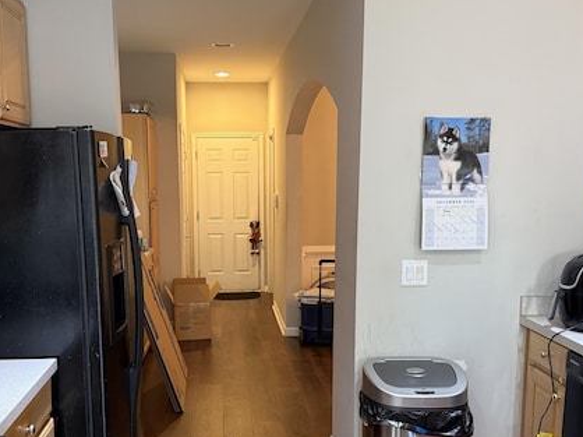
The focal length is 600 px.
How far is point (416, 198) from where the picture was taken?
2.72 meters

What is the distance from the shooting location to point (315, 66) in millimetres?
3843

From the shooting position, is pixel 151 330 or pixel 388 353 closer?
pixel 388 353

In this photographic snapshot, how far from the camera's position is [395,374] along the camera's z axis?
8.43 ft

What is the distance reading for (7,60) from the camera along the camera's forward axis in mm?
2485

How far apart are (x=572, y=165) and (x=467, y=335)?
2.97 ft

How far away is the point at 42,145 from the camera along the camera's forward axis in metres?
2.09

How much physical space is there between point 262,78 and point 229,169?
1250mm

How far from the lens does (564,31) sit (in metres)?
2.74

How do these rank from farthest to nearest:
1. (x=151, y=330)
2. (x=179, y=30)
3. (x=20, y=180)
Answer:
1. (x=179, y=30)
2. (x=151, y=330)
3. (x=20, y=180)

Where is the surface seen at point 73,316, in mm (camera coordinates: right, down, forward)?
(-790, 353, 2114)

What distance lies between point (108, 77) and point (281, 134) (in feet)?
10.3

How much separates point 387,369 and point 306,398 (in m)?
1.67

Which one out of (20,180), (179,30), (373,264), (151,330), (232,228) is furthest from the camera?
(232,228)

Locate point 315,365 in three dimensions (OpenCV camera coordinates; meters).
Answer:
(0.20, 1.21, 4.89)

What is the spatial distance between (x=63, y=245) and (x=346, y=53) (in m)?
1.66

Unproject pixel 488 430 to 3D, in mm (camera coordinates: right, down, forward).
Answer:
(942, 1015, 2853)

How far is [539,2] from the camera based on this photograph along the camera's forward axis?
8.95 ft

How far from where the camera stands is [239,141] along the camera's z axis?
7.74 meters

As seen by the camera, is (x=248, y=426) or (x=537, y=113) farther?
(x=248, y=426)

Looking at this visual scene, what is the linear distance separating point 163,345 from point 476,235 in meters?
2.20

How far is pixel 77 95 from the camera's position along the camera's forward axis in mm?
2825

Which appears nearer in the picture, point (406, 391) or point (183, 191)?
point (406, 391)
